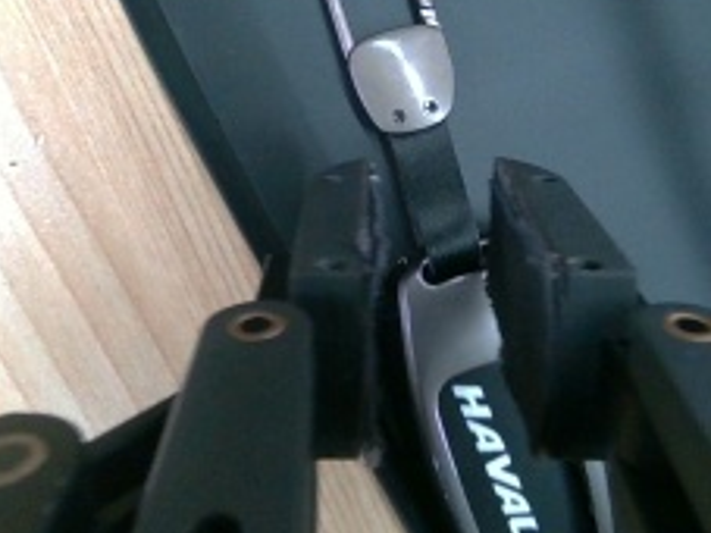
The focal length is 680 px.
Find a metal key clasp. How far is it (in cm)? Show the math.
Position in the image: (402, 70)
Opposite edges: (339, 46), (435, 16)
Span in the image = sqrt((435 - 339)**2 + (46 - 16)**2) = 101 px
Actual span ~ 2.1 cm
Depth = focal length * actual span / span in the image = 680 * 2.1 / 101 = 14.1 cm
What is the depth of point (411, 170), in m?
0.13
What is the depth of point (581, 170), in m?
0.15
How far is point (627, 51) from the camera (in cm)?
14.9
